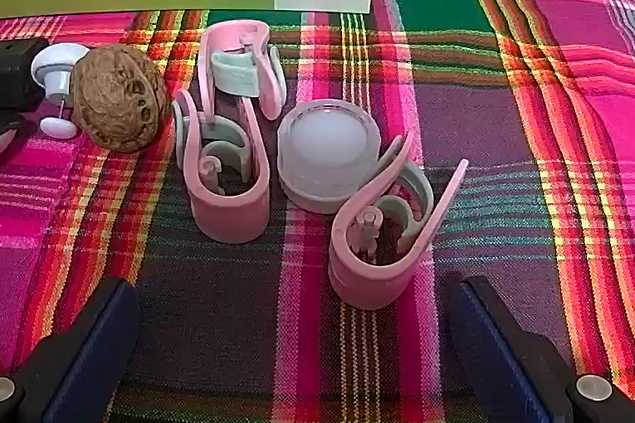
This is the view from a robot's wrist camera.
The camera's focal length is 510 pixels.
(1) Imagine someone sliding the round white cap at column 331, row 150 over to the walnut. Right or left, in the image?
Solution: left
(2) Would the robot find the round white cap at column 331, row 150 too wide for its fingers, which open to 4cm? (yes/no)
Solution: no
